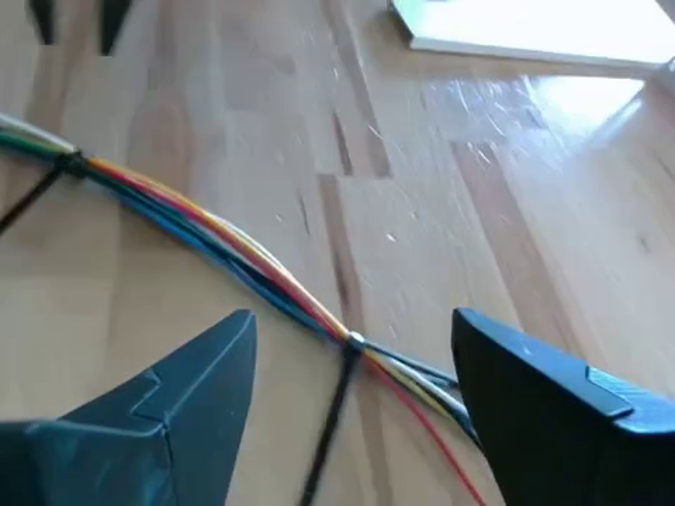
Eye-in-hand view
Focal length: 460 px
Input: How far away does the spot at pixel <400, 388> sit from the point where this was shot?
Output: ~18.2 cm.
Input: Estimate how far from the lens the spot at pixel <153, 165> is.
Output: ~20.4 cm.
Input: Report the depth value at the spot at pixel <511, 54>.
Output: ~35.6 cm.
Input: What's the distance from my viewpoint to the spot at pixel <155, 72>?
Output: ~23.6 cm.
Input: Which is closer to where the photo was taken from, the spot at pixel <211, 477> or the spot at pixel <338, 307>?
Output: The spot at pixel <211, 477>.
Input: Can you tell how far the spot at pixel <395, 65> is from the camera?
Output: ~30.5 cm.
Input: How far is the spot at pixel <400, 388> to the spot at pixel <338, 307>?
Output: ~4.1 cm.
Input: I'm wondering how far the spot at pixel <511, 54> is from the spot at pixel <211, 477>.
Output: ~37.3 cm.
